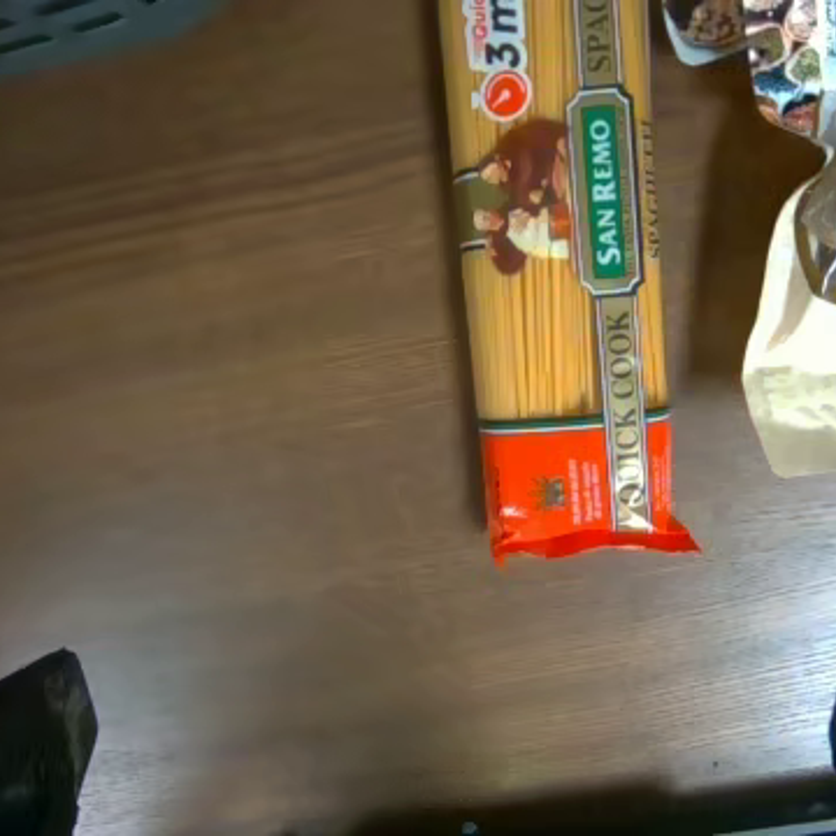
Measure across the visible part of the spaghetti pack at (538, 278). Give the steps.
Actual size ≈ 8.1 cm
Edge pixels: (463, 286), (659, 267)
Size in pixels = √((659 − 463)² + (286 − 267)²) = 197 px
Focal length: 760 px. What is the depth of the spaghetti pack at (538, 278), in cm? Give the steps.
Distance from the camera = focal length × actual size / size in pixels = 760 × 8.1 / 197 = 31.2 cm
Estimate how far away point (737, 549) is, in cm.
34.7
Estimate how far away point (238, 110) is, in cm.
34.4
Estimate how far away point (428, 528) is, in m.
0.361
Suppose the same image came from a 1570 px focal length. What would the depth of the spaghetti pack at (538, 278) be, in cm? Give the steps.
Distance from the camera = focal length × actual size / size in pixels = 1570 × 8.1 / 197 = 64.6 cm
